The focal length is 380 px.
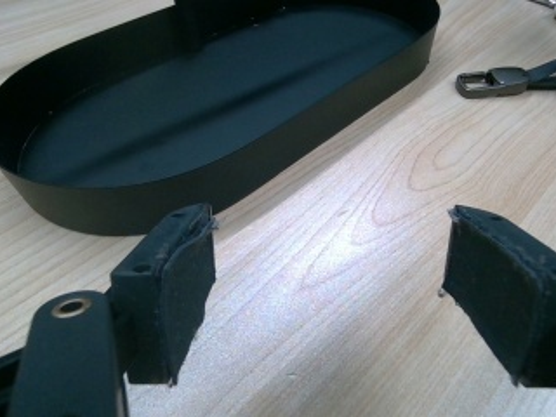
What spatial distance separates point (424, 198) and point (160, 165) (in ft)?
0.442

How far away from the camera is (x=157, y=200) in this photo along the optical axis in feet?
0.520

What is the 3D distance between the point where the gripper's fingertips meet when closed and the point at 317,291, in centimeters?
4.4

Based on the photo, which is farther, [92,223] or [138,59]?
[138,59]

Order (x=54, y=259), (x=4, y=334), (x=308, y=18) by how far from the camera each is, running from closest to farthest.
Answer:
(x=4, y=334) < (x=54, y=259) < (x=308, y=18)

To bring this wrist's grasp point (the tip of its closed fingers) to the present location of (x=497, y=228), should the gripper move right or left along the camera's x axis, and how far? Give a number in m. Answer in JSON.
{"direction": "right", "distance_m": 0.034}

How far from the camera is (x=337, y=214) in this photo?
174mm

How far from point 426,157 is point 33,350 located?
0.187 m

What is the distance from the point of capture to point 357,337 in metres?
0.136

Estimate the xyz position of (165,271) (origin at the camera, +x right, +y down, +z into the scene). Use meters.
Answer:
(-0.021, 0.012, 0.072)

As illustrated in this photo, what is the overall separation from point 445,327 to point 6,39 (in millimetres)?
388

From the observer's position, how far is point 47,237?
17.5 centimetres

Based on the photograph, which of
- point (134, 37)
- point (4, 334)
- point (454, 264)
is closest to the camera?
point (454, 264)

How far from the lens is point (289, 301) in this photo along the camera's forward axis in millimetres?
147

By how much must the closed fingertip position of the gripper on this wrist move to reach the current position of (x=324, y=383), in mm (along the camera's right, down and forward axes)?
(1, 51, 14)

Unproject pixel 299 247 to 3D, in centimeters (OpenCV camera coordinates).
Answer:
(1.0, 1.7, 16.3)

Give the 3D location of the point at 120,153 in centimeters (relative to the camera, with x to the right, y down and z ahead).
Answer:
(-8.5, -3.0, 20.8)

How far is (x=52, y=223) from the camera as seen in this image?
7.05 inches

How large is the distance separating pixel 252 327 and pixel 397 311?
5.5 cm

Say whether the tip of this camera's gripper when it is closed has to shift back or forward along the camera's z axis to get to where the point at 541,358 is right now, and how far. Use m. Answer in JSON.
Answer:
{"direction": "back", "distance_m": 0.046}

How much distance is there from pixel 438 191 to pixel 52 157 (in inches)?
8.01

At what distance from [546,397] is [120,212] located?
16.7 cm

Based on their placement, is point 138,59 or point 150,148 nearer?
point 150,148

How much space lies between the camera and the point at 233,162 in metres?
0.165

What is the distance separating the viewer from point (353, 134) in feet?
0.696

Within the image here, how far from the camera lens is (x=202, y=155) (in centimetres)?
20.5

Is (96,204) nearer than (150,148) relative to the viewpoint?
Yes
